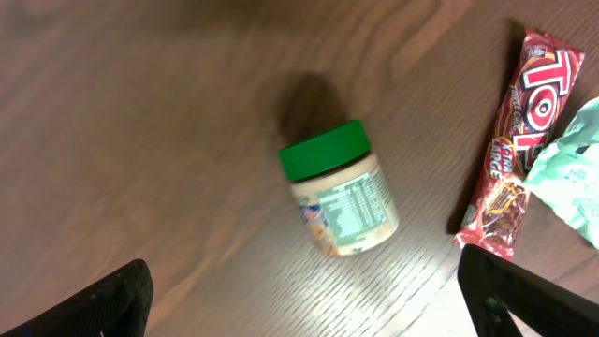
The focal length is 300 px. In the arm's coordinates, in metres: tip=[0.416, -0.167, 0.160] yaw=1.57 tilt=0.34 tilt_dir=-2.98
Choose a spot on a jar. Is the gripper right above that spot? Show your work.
Jar: pixel (331, 168)
Going straight down, the gripper lands at: (306, 204)
Gap right in the image ≈ 0.016 m
Gap up in the image ≈ 0.024 m
Image right, in the arm's axes = (cos(yaw), sin(yaw)) = (cos(1.57), sin(1.57)) = (0.001, 1.000)
Image up, in the arm's axes = (-sin(yaw), cos(yaw)) = (-1.000, 0.001)
Move = gap right × image right + gap up × image up = 0.016 × (0.001, 1.000) + 0.024 × (-1.000, 0.001) = (-0.024, 0.016) m
New position = tip + move = (0.416, -0.167) + (-0.024, 0.016) = (0.392, -0.151) m
Distance to move = √((-0.024)² + 0.016²) = 0.029 m
Lined up (within 0.02 m)? 0.029 ≥ 0.02, so no
